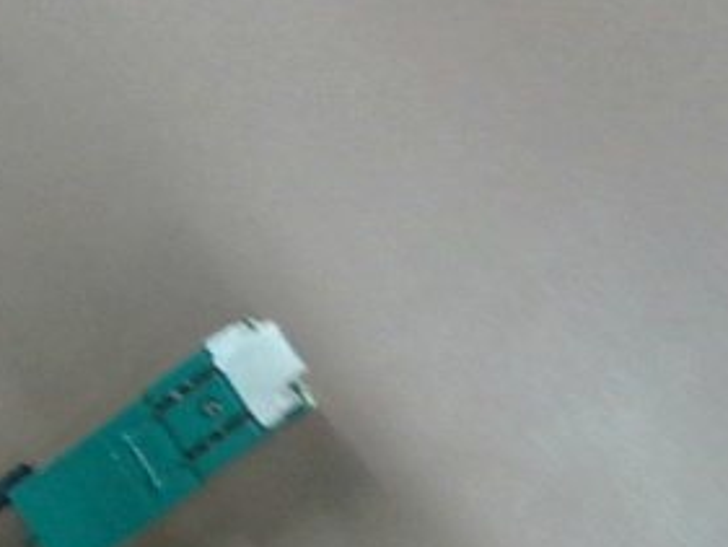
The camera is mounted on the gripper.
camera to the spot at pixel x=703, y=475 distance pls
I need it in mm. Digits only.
416
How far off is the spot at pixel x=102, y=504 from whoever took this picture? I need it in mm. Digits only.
397
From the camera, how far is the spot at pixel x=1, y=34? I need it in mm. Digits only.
454
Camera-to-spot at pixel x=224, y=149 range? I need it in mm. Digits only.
442
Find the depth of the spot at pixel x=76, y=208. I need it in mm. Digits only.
443
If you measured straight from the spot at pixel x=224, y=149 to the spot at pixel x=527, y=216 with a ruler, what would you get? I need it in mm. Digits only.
136
